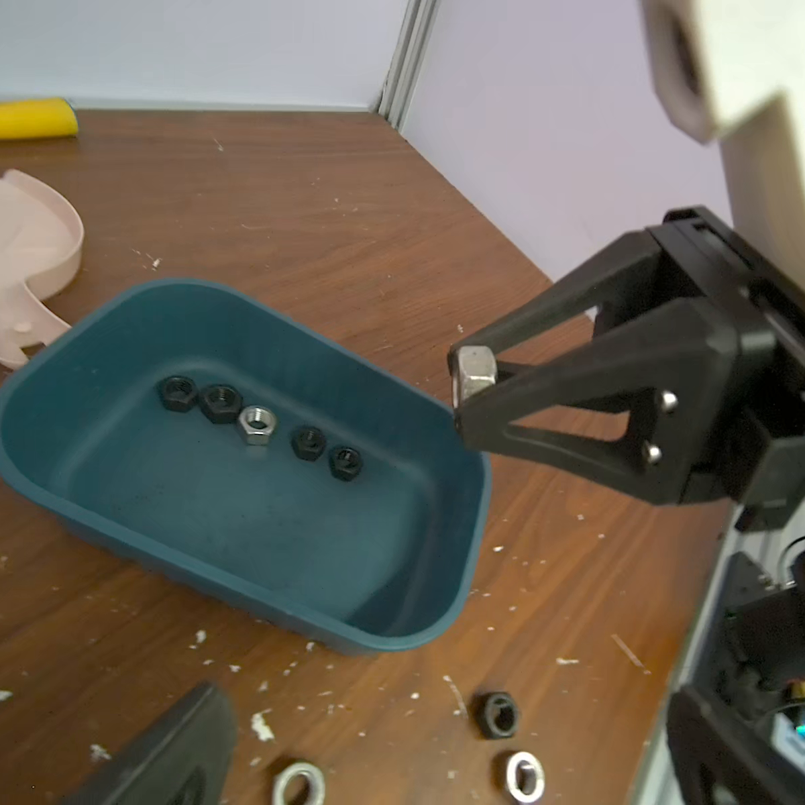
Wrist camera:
To separate the silver nut at [257, 423] from the gripper, is it good advice to move the silver nut at [257, 423] toward the camera image's right?
A) yes B) no
=> B) no
Would the black nut at [176, 390] survive a crop that discards the right half of the image?
A) no B) yes
=> B) yes
If the gripper swept sideways toward the black nut at [176, 390], which of its sides, left or right, would the gripper reach last, as seen from the camera?
A) left B) right
=> A) left
